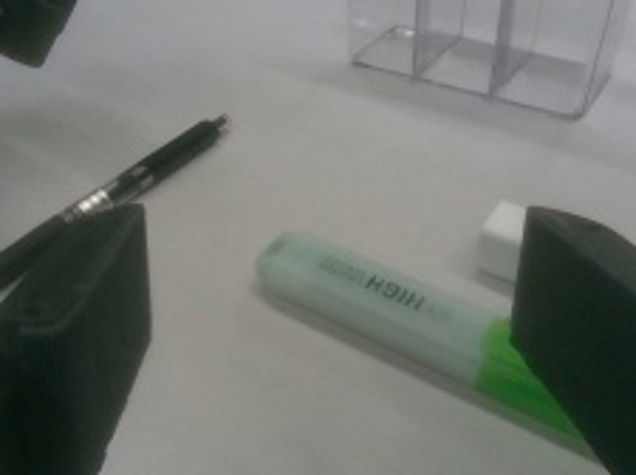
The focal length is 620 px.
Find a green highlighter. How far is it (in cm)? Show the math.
Position in the image: (445, 332)
Edge pixels: (413, 358), (445, 292)
Size in the image = √((445 − 413)² + (358 − 292)²) = 73 px
True size ≈ 2.3 cm
Depth = focal length × true size ÷ size in the image = 620 × 2.3 ÷ 73 = 19.5 cm
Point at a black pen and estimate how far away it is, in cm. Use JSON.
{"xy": [4, 267], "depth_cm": 22.8}
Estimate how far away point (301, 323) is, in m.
0.21
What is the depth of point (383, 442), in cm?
17.2
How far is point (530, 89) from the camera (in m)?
0.29
